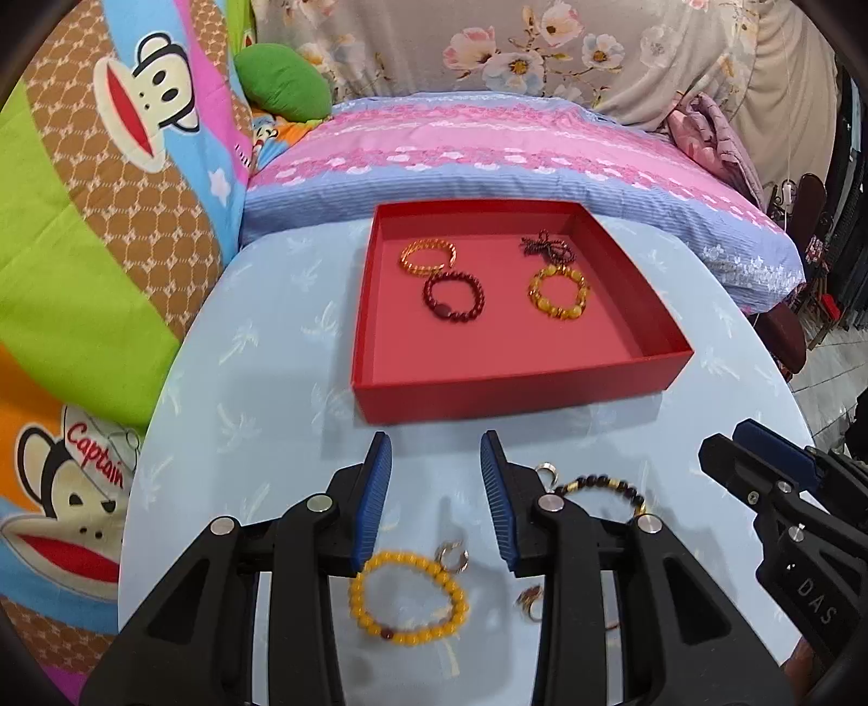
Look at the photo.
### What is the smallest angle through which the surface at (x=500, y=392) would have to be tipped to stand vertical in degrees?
1

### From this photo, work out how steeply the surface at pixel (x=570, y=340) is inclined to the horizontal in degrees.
1

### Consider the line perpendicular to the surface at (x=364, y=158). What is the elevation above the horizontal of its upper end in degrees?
86

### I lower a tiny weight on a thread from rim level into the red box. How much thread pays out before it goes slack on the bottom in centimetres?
4.9

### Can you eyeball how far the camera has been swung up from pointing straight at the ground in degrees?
39

